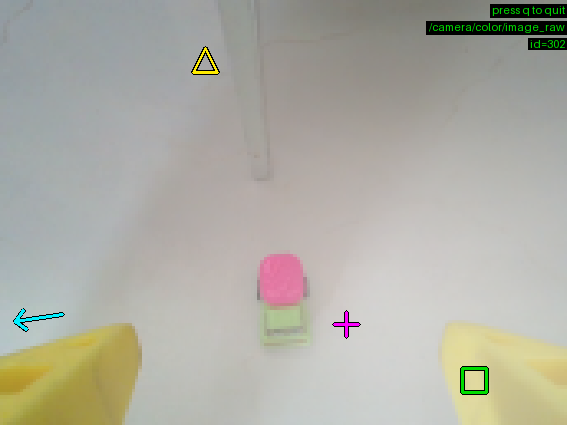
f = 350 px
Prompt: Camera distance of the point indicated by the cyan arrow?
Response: 21.5 centimetres

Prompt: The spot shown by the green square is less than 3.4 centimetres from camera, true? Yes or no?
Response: no

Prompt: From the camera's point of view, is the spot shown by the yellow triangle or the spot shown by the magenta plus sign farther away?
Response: the spot shown by the yellow triangle

